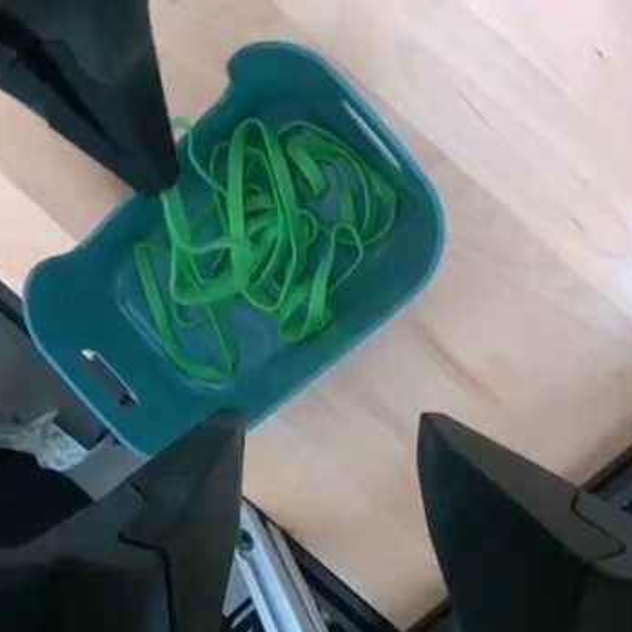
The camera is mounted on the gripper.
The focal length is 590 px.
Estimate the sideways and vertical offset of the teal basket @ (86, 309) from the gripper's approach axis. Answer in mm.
96 left, 27 down
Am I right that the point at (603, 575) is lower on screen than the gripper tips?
Yes.
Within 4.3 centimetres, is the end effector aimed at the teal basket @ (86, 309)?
No.
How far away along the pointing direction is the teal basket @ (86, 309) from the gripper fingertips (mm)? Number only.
151
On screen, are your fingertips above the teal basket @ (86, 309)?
No.
